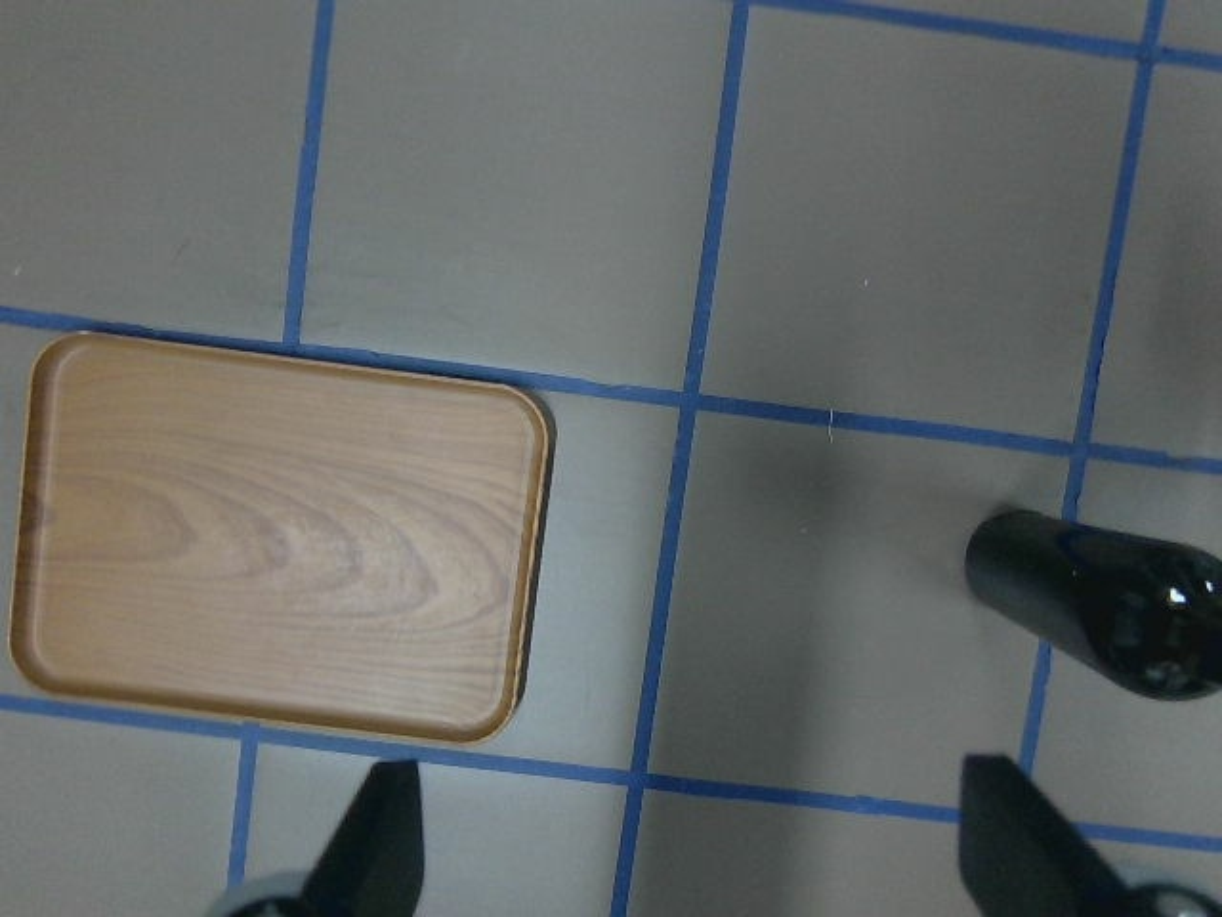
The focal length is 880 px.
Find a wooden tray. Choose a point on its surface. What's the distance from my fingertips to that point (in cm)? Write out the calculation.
Where the fingertips would meet: pixel (684, 778), depth ≈ 16.0 cm
Wooden tray: pixel (260, 535), depth ≈ 53.8 cm
Forward = object depth − fingertip depth = 53.8 − 16.0 = 37.8 cm
Right of the fingertips ≈ -23.0 cm
Down from the fingertips ≈ -1.0 cm
Total distance = √(forward² + right² + down²) = √(37.8² + (-23.0)² + (-1.0)²) = 44.3 cm
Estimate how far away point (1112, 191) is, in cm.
53.3
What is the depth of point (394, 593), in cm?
54.2
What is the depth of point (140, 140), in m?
0.523
